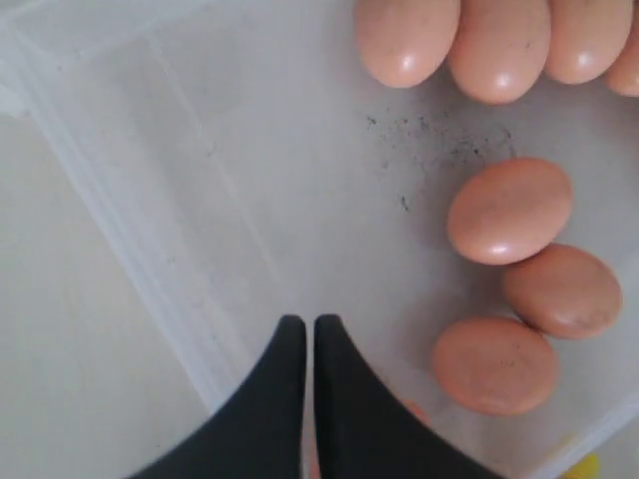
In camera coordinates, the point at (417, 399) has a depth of 246 mm.
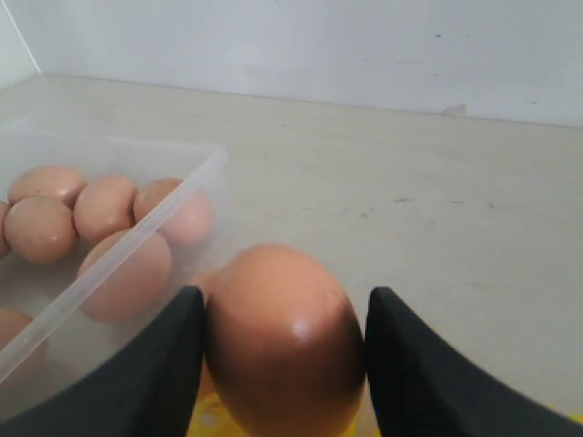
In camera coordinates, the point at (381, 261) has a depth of 253 mm.
